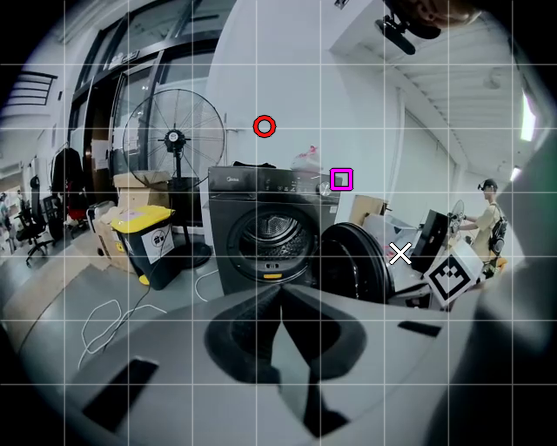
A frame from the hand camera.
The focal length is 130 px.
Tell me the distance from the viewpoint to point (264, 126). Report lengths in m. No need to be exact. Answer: Roughly 1.04 m.
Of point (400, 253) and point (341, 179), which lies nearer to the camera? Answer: Point (341, 179) is nearer the lens.
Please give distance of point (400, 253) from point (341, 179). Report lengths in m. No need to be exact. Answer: Best guess: 1.43 m.
